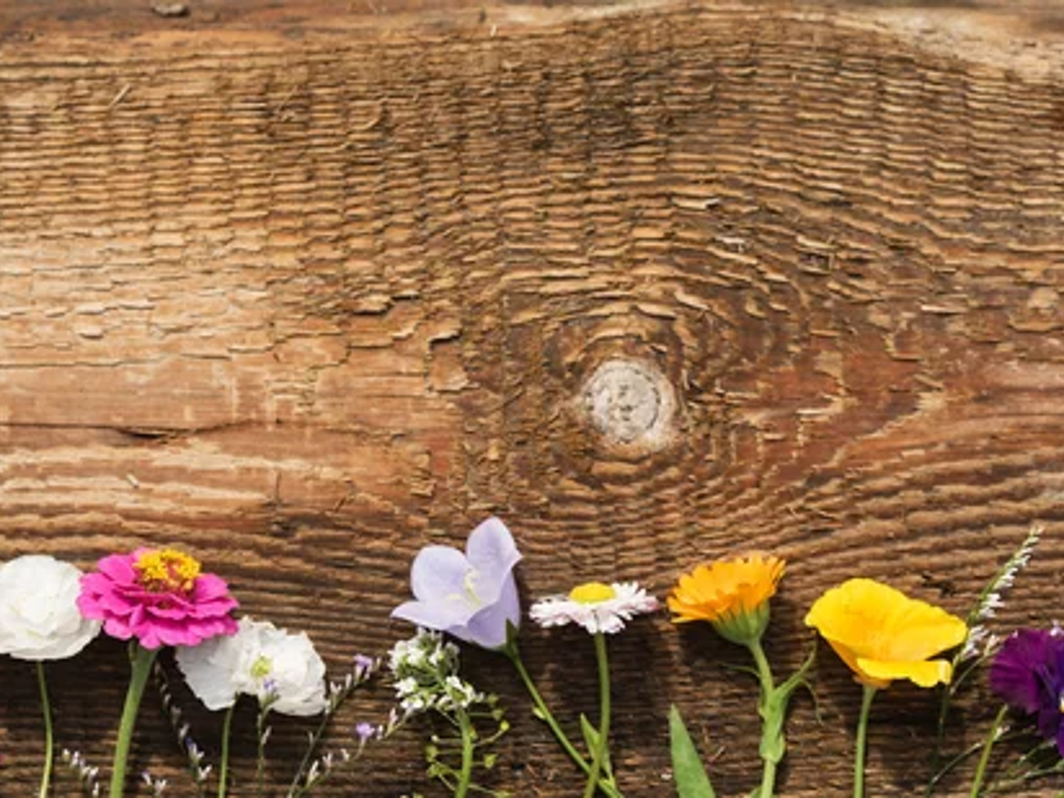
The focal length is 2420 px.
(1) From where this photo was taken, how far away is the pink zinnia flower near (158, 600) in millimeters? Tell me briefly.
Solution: Approximately 657 millimeters.
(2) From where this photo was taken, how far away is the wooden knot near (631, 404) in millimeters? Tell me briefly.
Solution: Approximately 674 millimeters.
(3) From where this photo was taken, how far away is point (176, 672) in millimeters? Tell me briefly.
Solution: Approximately 676 millimeters.
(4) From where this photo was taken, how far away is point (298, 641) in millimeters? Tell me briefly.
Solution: Approximately 671 millimeters.
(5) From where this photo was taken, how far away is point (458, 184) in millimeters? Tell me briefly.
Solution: Approximately 689 millimeters.
